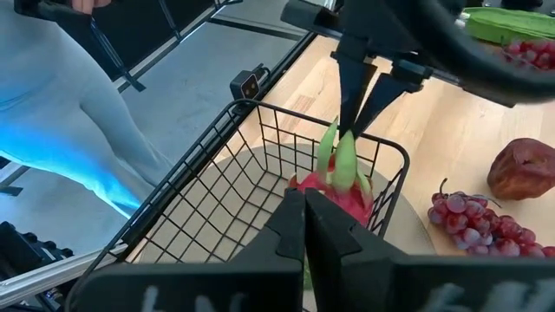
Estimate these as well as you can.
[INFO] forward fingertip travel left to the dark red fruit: 186 mm
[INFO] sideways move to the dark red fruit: 261 mm to the right
